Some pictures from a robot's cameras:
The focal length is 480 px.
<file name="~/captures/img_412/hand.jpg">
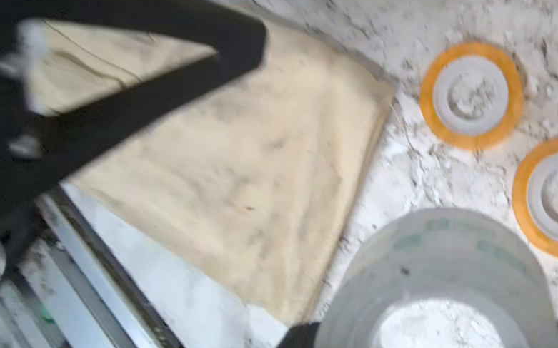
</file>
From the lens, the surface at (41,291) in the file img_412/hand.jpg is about 14 inches away.
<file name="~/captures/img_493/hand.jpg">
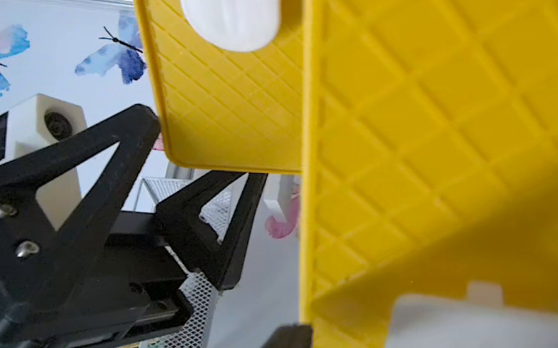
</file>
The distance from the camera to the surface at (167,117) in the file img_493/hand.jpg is 9 inches.
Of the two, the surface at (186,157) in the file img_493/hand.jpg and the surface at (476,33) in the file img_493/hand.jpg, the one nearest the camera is the surface at (476,33) in the file img_493/hand.jpg.
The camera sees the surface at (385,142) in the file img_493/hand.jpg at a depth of 3 inches.
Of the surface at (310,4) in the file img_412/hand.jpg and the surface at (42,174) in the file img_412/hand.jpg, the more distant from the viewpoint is the surface at (310,4) in the file img_412/hand.jpg.
